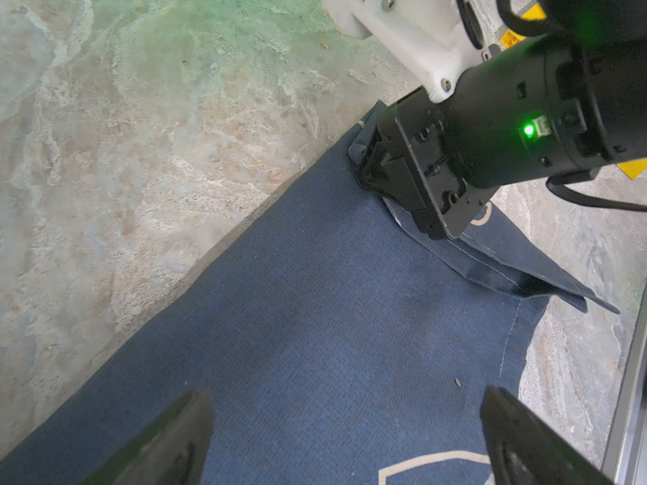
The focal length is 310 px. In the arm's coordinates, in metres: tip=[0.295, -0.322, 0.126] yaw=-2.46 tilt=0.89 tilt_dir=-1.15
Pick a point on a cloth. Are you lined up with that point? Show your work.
Cloth: pixel (347, 329)
Spot straight below the gripper: (298, 370)
Offset right in the picture ~ 0.032 m
Offset up in the picture ~ 0.023 m
Picture right, in the arm's axes = (cos(yaw), sin(yaw)) = (cos(-2.46), sin(-2.46)) = (-0.777, -0.630)
Picture up, in the arm's axes = (-sin(yaw), cos(yaw)) = (0.630, -0.777)
Move = offset right * picture right + offset up * picture up = 0.032 * (-0.777, -0.630) + 0.023 * (0.630, -0.777) = (-0.010, -0.038) m
Goal = tip + move = (0.295, -0.322) + (-0.010, -0.038) = (0.285, -0.360) m
Length of the move = sqrt((-0.010)**2 + (-0.038)**2) = 0.039 m
Lined up (within 0.02 m)? 0.039 >= 0.02, so no
